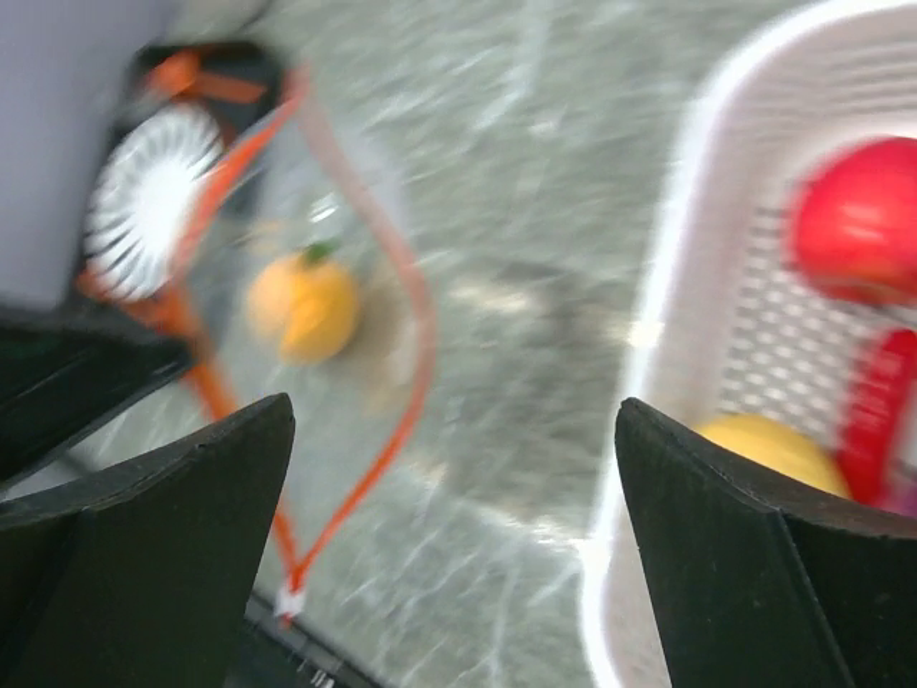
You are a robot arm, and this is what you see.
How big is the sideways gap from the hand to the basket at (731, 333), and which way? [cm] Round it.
16 centimeters to the right
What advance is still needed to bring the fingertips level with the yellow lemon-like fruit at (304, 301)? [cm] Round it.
20 centimeters
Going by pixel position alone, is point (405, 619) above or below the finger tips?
below
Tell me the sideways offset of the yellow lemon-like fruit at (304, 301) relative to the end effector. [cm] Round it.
11 centimeters to the left
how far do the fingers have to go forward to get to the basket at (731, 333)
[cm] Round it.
13 centimeters
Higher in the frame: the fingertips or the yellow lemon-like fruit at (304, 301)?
the yellow lemon-like fruit at (304, 301)
